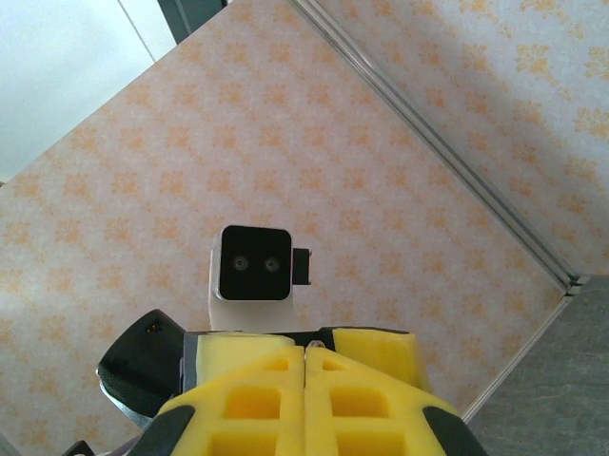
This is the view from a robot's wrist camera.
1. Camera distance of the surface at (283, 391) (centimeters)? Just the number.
6.9
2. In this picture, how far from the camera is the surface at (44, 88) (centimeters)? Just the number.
201.4
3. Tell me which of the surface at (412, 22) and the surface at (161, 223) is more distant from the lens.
surface at (161, 223)
